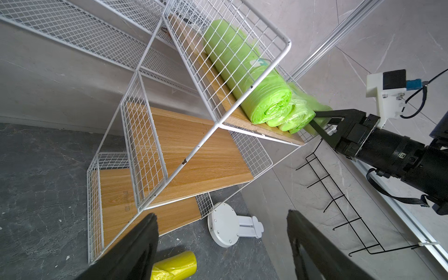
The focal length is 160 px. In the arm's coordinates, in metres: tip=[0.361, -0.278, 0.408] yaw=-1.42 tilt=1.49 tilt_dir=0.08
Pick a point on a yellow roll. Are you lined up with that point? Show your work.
Yellow roll: pixel (176, 267)
Spot straight below the gripper: below the picture
Gap right in the picture ≈ 0.141 m
Gap up in the picture ≈ 0.095 m
Picture right, in the arm's axes = (cos(yaw), sin(yaw)) = (cos(-1.42), sin(-1.42)) = (0.150, -0.989)
Picture up, in the arm's axes = (-sin(yaw), cos(yaw)) = (0.989, 0.150)
Move = gap right × picture right + gap up × picture up = 0.141 × (0.150, -0.989) + 0.095 × (0.989, 0.150) = (0.115, -0.125) m
New position = tip + move = (0.361, -0.278) + (0.115, -0.125) = (0.476, -0.403) m
Length of the move = √(0.115² + (-0.125)²) = 0.170 m
Lined up (within 0.02 m)? 0.170 ≥ 0.02, so no
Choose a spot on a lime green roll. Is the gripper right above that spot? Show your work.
Lime green roll: pixel (231, 38)
Spot straight below the gripper: below the picture
Gap right in the picture ≈ -0.046 m
Gap up in the picture ≈ 0.155 m
Picture right, in the arm's axes = (cos(yaw), sin(yaw)) = (cos(-1.42), sin(-1.42)) = (0.150, -0.989)
Picture up, in the arm's axes = (-sin(yaw), cos(yaw)) = (0.989, 0.150)
Move = gap right × picture right + gap up × picture up = -0.046 × (0.150, -0.989) + 0.155 × (0.989, 0.150) = (0.146, 0.069) m
New position = tip + move = (0.361, -0.278) + (0.146, 0.069) = (0.507, -0.209) m
Length of the move = √(0.146² + 0.069²) = 0.161 m
Lined up (within 0.02 m)? 0.161 ≥ 0.02, so no
